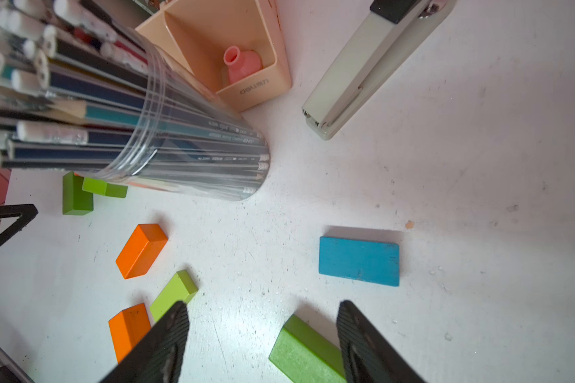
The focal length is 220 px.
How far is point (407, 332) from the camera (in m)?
0.175
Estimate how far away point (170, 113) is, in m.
0.127
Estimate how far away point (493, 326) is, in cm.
15.6
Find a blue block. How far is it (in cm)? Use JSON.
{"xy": [365, 261], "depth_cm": 18.2}
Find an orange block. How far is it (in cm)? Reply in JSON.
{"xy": [147, 240], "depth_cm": 26.7}
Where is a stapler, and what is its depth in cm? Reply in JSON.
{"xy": [410, 10], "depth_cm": 15.8}
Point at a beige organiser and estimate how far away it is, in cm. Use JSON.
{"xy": [214, 18], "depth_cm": 21.4}
